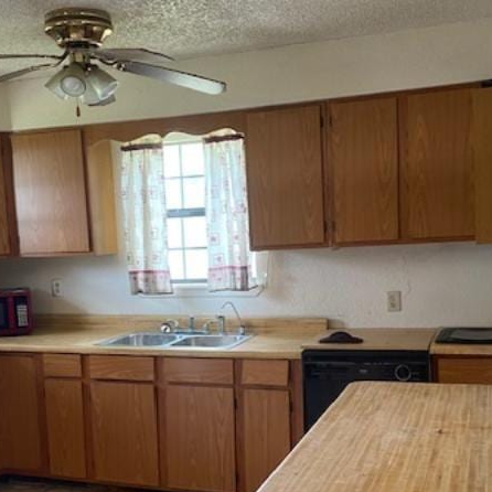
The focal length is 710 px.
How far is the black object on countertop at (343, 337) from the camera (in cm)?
364.5
